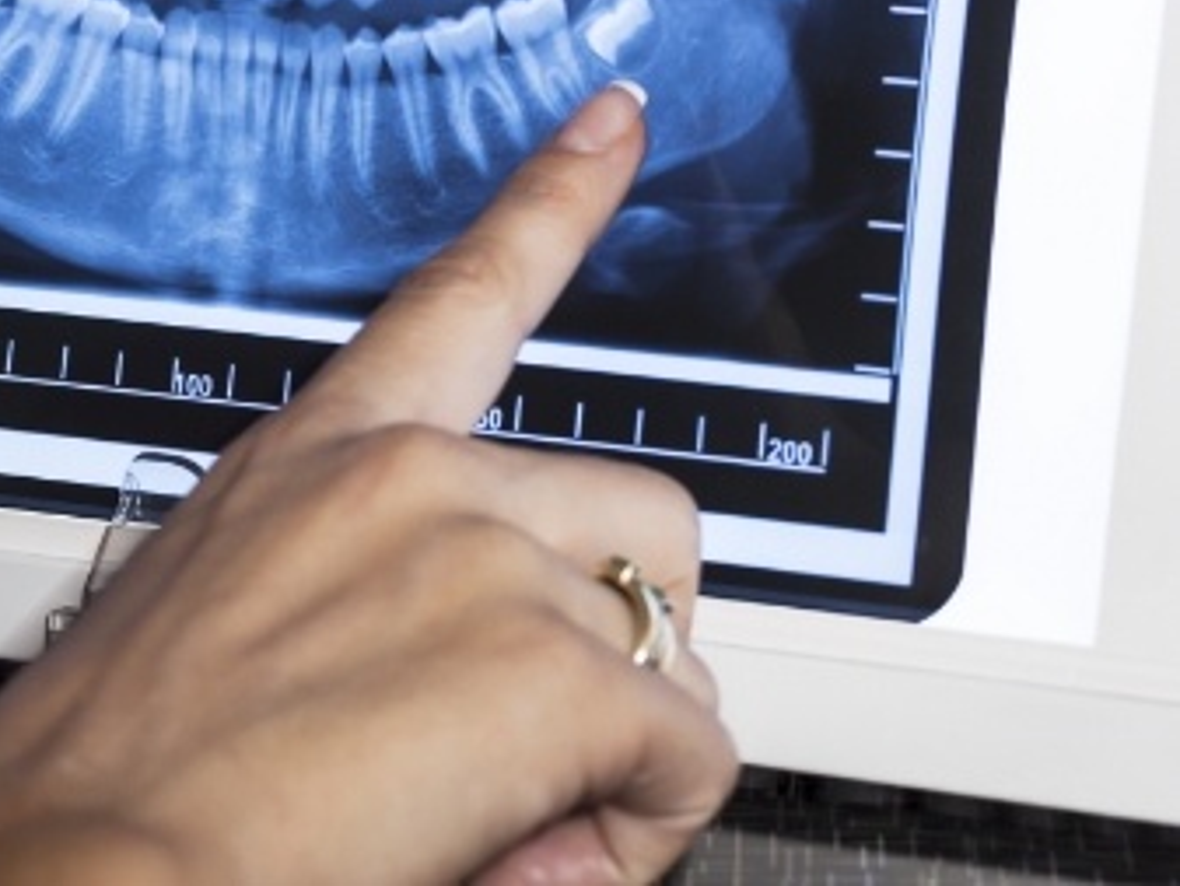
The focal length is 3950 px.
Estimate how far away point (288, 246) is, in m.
0.686
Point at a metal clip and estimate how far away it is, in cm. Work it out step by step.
Pixel: (131, 527)
Endpoints: (47, 646), (180, 457)
Apparent span = sqrt((180 - 47)**2 + (646 - 457)**2) = 231 px
Real span ~ 4.0 cm
Depth = focal length * real span / apparent span = 3950 * 4.0 / 231 = 68.4 cm
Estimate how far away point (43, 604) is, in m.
0.697
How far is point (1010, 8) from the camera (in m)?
0.654
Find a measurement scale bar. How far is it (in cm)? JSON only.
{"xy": [222, 400], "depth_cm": 68.7}
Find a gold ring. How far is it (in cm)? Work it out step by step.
Pixel: (642, 614)
Endpoints: (618, 558), (667, 667)
Apparent span = sqrt((667 - 618)**2 + (667 - 558)**2) = 120 px
Real span ~ 1.7 cm
Depth = focal length * real span / apparent span = 3950 * 1.7 / 120 = 56.0 cm
